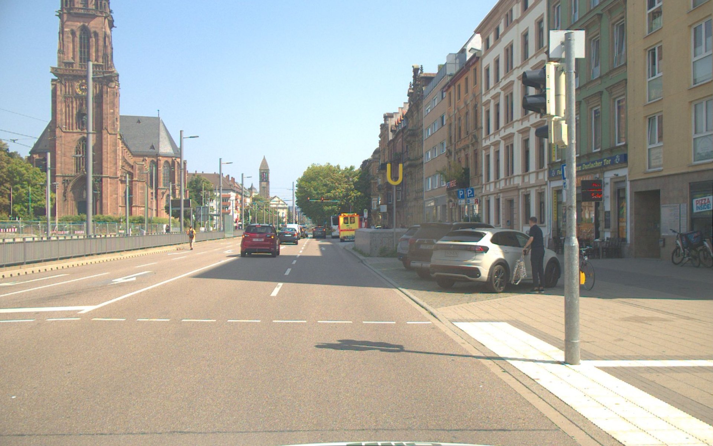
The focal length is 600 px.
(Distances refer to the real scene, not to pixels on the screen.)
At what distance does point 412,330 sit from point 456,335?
0.73 m

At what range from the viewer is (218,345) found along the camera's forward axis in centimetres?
737

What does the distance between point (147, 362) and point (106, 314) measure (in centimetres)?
381

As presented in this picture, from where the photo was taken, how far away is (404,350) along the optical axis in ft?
24.4

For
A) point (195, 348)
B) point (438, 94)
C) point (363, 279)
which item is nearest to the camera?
point (195, 348)

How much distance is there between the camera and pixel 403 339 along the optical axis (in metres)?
8.11

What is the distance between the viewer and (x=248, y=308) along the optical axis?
427 inches

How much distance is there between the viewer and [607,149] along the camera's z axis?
28431 millimetres

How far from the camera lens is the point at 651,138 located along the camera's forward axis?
993 inches

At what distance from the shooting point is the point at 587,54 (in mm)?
6845

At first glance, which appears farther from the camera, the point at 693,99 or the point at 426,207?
the point at 426,207

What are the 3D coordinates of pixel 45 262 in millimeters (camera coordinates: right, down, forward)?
(-12312, 1586, 23333)

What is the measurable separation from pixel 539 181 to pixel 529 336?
30.0 m

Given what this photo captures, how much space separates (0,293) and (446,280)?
10.6 metres

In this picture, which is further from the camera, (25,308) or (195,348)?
(25,308)

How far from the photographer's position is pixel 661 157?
79.7 feet

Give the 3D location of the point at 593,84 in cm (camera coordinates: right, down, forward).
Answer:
(1161, -643, 3008)

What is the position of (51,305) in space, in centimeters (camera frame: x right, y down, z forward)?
(-575, 151, 1108)

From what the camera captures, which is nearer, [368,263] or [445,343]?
[445,343]

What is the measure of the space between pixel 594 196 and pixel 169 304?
22982 mm

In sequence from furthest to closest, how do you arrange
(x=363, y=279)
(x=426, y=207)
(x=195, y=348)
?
(x=426, y=207) → (x=363, y=279) → (x=195, y=348)

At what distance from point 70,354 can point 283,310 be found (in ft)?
14.6

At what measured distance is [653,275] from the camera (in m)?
17.9
